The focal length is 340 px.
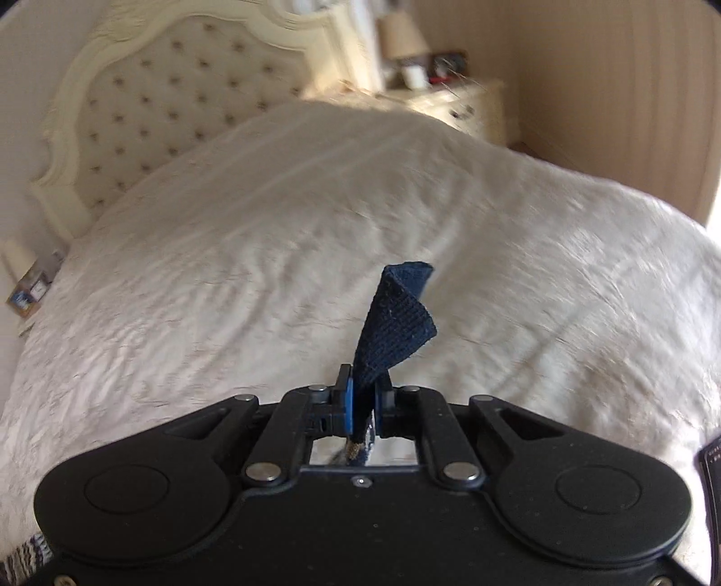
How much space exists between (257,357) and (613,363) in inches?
17.70

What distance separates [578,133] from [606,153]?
0.684 feet

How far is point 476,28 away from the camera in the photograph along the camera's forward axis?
4.247 feet

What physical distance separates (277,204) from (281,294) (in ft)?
1.104

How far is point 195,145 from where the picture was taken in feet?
4.351

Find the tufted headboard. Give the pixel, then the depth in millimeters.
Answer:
(149, 104), 1118 millimeters

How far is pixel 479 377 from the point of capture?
274 mm

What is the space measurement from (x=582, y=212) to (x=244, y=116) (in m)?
1.492

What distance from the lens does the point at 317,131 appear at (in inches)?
39.78

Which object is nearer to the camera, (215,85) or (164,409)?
(164,409)

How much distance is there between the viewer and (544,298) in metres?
0.284

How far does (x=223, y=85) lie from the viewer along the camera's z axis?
1207mm

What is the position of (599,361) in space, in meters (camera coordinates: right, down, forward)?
(0.194, 0.055, 0.224)

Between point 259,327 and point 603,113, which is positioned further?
point 603,113

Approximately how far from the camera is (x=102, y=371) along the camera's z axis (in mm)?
579

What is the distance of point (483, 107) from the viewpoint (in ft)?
4.286

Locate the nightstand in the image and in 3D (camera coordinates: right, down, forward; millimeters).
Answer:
(468, 107), at (467, -840, 1283)

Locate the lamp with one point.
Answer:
(403,43)

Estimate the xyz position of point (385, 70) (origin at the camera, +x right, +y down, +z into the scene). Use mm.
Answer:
(105, -1152, 1437)

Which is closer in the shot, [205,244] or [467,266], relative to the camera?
[467,266]
